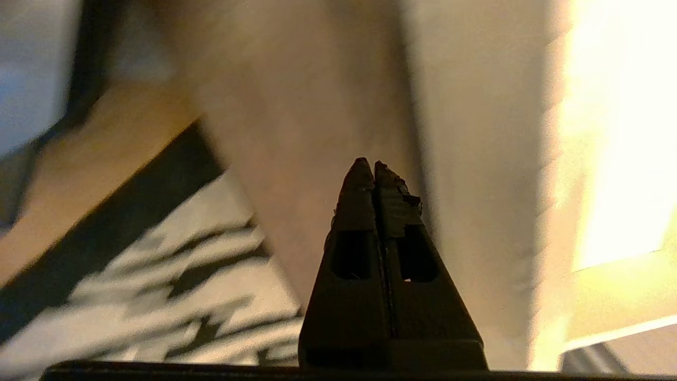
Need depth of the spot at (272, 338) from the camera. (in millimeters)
about 741 millimeters

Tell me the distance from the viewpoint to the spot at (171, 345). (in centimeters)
about 69.5 centimeters

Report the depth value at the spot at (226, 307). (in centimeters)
about 67.3 centimeters

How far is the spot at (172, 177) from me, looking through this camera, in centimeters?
about 52.5 centimeters

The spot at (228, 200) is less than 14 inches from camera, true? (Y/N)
N

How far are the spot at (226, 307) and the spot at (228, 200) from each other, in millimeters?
about 247 millimeters

